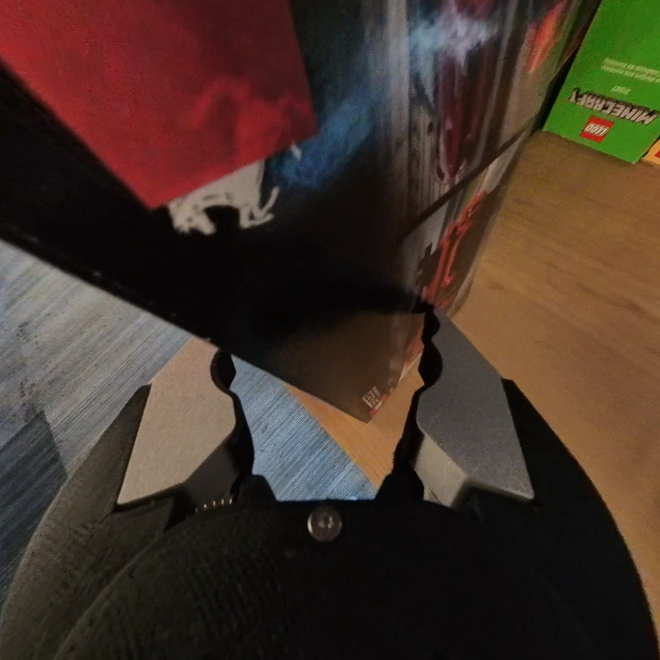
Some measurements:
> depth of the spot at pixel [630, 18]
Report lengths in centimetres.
20.2 cm
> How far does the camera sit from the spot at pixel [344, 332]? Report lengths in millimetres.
97 mm
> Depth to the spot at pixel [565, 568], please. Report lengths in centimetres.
4.8 cm
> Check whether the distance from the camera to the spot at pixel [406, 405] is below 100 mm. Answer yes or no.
no
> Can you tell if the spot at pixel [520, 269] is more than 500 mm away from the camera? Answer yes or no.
no
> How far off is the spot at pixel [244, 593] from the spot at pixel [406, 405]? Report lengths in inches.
8.2 in
